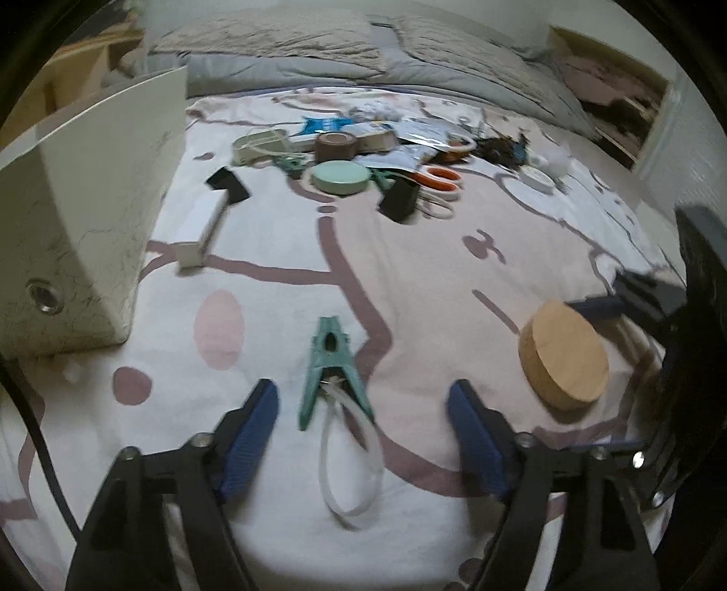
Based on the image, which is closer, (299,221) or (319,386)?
(319,386)

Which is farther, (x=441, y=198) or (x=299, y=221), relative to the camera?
(x=441, y=198)

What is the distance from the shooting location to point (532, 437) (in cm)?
7.0

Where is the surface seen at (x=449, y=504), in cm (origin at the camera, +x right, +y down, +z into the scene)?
(3.5, 7.5, 8.6)

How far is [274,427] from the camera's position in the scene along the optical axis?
0.331ft

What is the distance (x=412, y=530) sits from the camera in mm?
79

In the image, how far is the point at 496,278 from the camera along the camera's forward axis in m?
0.17

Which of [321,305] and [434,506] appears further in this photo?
[321,305]

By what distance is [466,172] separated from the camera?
0.26 meters

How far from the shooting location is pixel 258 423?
0.293 feet

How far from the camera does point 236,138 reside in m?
0.27

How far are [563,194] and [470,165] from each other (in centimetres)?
15.2

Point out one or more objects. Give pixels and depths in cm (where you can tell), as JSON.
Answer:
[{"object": "grey duvet", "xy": [363, 49]}, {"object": "green clothes peg", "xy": [331, 369], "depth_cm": 11.3}, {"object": "white stick", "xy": [202, 232], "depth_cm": 13.8}, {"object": "mint disc", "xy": [340, 177], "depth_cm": 20.3}, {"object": "black block", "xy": [400, 197], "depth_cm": 18.5}]

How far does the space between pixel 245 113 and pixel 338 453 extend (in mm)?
430

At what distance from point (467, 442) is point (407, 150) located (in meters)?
0.24

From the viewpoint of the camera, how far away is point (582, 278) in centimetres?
17.6

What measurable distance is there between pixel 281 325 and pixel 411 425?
0.07 m

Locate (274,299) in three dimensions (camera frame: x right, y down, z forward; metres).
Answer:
(-0.044, -0.006, 0.139)
